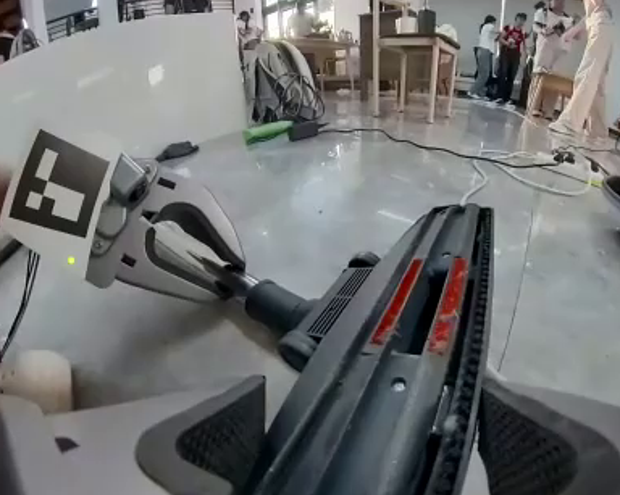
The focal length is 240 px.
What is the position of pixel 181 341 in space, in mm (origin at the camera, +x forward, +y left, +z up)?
(241, 137, -94)

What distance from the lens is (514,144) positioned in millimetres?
706

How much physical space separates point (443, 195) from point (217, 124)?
3.783 feet

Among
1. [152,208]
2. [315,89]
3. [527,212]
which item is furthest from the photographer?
[315,89]

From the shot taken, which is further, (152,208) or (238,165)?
(238,165)

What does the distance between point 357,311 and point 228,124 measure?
1346 mm

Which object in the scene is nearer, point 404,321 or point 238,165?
point 404,321

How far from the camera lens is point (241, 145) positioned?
922 mm

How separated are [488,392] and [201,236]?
0.841ft

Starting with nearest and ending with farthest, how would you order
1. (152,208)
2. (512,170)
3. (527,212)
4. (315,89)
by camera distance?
(152,208)
(527,212)
(512,170)
(315,89)

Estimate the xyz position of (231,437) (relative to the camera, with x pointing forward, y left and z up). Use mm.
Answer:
(77, 32, -69)

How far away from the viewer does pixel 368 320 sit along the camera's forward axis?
109 mm

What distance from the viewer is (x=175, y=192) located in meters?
0.21

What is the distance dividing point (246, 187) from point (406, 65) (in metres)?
1.38

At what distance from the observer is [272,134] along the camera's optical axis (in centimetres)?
97.0

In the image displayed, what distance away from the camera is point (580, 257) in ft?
0.72

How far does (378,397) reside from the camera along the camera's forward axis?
81 mm

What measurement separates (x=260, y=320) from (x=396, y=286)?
0.13 metres

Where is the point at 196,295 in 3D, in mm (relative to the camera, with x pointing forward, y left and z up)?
(219, 104, -43)

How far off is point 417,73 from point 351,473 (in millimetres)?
2151

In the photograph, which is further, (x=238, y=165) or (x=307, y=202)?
(x=238, y=165)

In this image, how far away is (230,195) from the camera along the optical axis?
52.2 centimetres

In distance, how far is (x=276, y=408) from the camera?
0.566 ft
